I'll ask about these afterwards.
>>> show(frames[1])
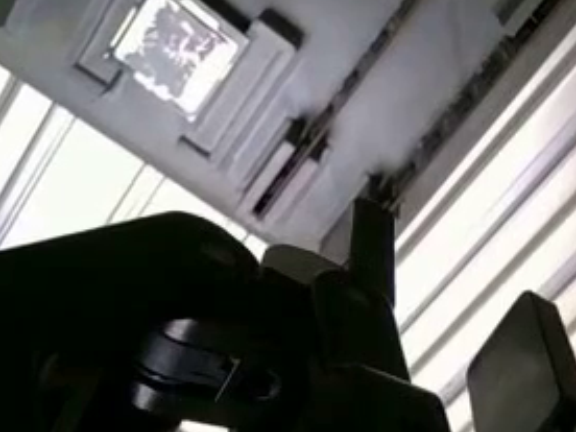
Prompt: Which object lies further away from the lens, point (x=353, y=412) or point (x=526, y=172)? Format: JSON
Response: {"result": "point (x=526, y=172)"}

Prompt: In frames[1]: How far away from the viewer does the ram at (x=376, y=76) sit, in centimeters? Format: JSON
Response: {"result_cm": 30.3}

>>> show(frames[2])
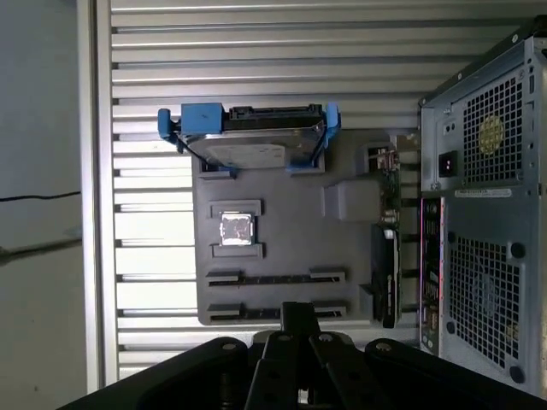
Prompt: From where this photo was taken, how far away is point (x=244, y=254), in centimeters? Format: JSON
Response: {"result_cm": 35.9}

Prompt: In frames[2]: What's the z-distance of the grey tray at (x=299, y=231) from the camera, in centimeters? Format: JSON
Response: {"result_cm": 36.7}

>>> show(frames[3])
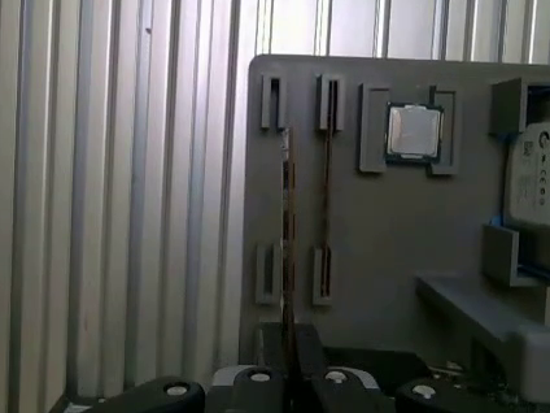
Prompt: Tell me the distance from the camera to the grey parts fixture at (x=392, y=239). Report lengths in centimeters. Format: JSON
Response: {"result_cm": 34.3}

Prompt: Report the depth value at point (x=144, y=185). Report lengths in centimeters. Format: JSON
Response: {"result_cm": 34.0}

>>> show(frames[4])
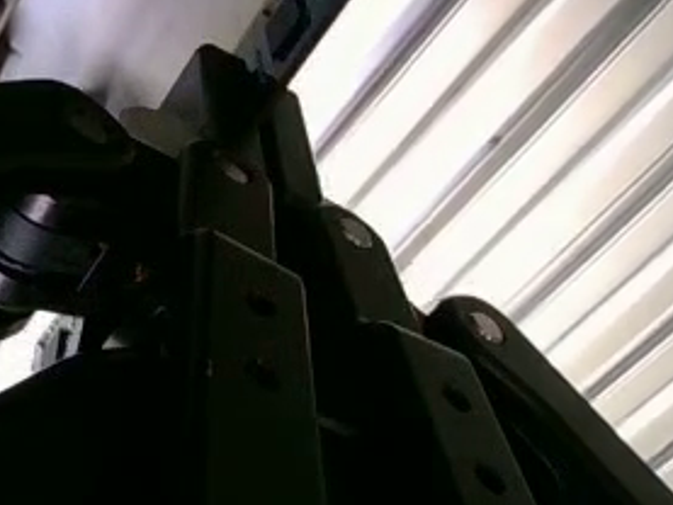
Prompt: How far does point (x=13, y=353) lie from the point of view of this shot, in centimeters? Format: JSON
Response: {"result_cm": 27.0}

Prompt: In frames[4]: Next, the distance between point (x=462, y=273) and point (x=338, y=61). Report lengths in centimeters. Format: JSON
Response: {"result_cm": 7.4}

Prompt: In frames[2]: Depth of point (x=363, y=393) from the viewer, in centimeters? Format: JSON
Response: {"result_cm": 7.9}

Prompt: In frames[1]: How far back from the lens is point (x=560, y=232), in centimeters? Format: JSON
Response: {"result_cm": 32.2}

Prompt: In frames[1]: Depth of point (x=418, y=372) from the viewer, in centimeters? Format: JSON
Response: {"result_cm": 35.6}

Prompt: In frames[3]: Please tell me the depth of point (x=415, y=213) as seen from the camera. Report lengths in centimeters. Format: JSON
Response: {"result_cm": 34.2}

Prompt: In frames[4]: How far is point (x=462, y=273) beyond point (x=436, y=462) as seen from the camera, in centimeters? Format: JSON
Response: {"result_cm": 18.5}

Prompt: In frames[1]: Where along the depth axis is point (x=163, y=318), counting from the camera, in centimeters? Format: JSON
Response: {"result_cm": 9.7}

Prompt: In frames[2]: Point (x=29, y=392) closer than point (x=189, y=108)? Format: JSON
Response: {"result": false}

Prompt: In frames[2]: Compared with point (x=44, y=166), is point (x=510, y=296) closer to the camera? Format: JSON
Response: {"result": true}

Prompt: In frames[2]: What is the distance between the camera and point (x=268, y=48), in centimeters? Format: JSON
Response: {"result_cm": 37.2}

